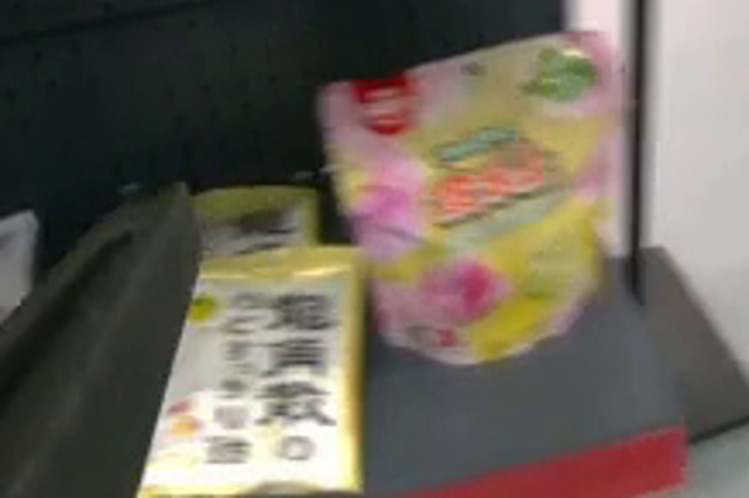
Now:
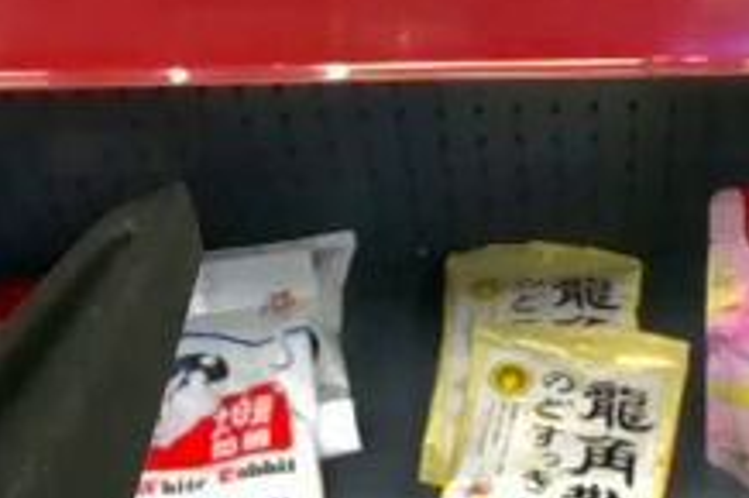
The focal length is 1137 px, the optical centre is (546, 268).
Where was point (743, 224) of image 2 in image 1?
[355, 110]
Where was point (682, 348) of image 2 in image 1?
[357, 253]
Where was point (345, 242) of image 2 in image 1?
[25, 222]
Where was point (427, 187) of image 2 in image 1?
[93, 154]
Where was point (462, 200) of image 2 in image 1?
[130, 162]
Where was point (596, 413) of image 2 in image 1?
[282, 322]
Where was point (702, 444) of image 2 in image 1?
[383, 329]
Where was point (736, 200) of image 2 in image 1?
[345, 90]
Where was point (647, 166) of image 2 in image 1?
[298, 98]
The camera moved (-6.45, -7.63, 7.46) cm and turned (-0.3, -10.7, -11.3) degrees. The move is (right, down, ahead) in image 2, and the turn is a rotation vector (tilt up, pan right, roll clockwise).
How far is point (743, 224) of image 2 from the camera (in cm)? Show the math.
In image 1: (355, 110)
Lens distortion: small
Corrected for the turn = (355, 110) rotated by (0.3, 10.7, 11.3) degrees = (602, 92)
Disparity in x = 602 - 743 = -141 px
Pixels from centre = 602 - 546 = 56 px
Depth = (focal length * move right - pixels from centre * move ahead) / disparity = (1137 * (-6.45) - 56 * 7.46) / (-141) = (-7333.65 - 417.76) / (-141) = -7751.41 / (-141) = 55.0 cm
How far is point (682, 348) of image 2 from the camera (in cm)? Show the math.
In image 1: (357, 253)
Lens distortion: small
Corrected for the turn = (357, 253) rotated by (0.3, 10.7, 11.3) degrees = (577, 232)
Disparity in y = 232 - 348 = -116 px
Pixels from centre = 232 - 268 = -36 px
Depth = (focal length * move down - pixels from centre * move ahead) / disparity = (1137 * (-7.63) - (-36) * 7.46) / (-116) = (-8675.31 - (-268.56)) / (-116) = -8406.75 / (-116) = 72.5 cm
